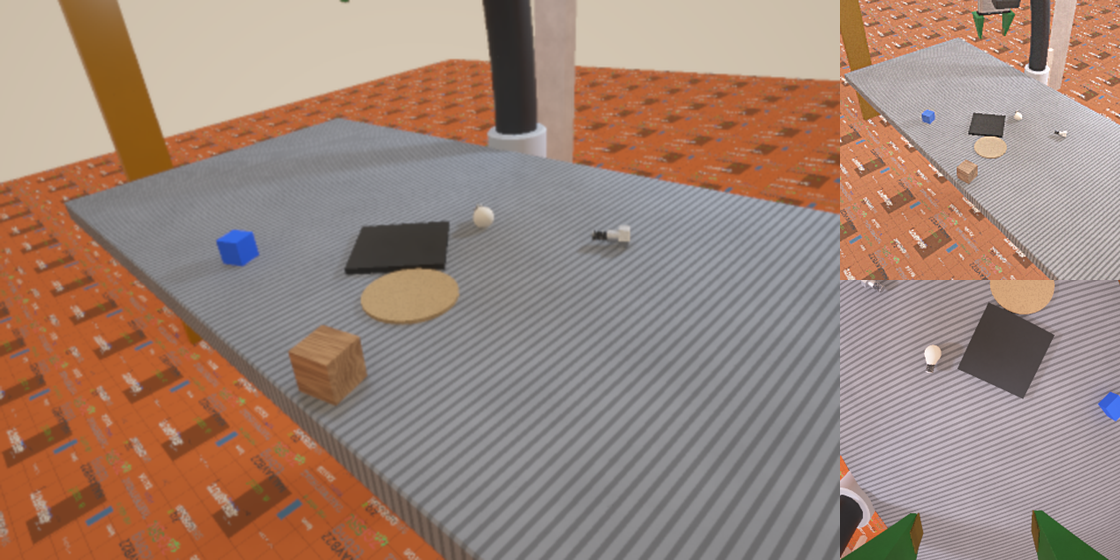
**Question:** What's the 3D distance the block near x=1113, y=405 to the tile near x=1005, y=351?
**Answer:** 17 centimetres or so.

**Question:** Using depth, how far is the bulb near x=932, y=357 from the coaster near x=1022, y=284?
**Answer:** Best guess: 16 centimetres.

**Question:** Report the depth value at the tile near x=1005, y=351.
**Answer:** 33 centimetres or so.

